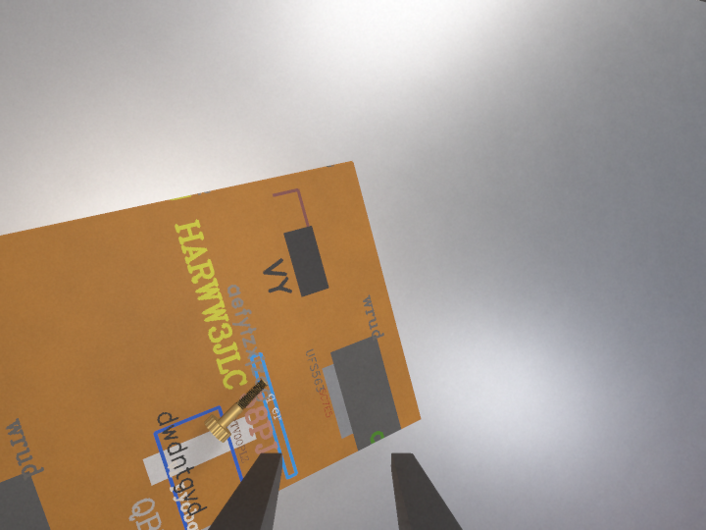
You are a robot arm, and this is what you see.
range delta the surface at (445, 65) minus the bolt at (232, 413) (m): 0.092
the book at (187, 348) z-depth (m): 0.221
camera depth of the surface at (443, 448) (m): 0.308
the book at (187, 348) to the surface at (445, 65) dist (m): 0.255
estimated depth of the surface at (698, 258) (m): 0.427
camera-to-surface at (126, 417) distance (m): 0.210
the surface at (670, 357) distance from viewpoint (m): 0.408
